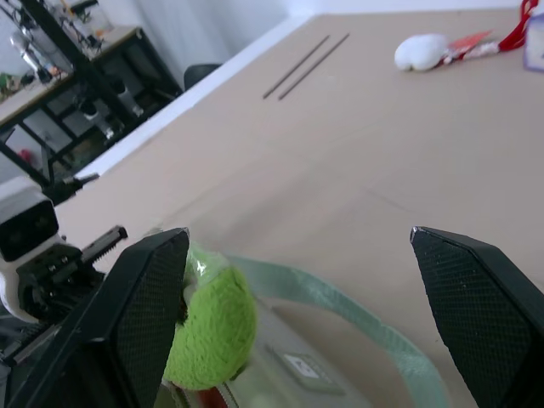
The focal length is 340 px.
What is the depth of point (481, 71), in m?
0.398
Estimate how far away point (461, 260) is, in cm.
7.7
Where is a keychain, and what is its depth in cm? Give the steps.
Location: (209, 327)
Edge pixels: (202, 389), (228, 261)
Span in pixels = sqrt((228 - 202)**2 + (389 - 261)**2) = 131 px
Actual span ~ 4.3 cm
Depth = focal length * actual span / span in pixels = 340 * 4.3 / 131 = 11.2 cm
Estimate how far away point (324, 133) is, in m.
0.452
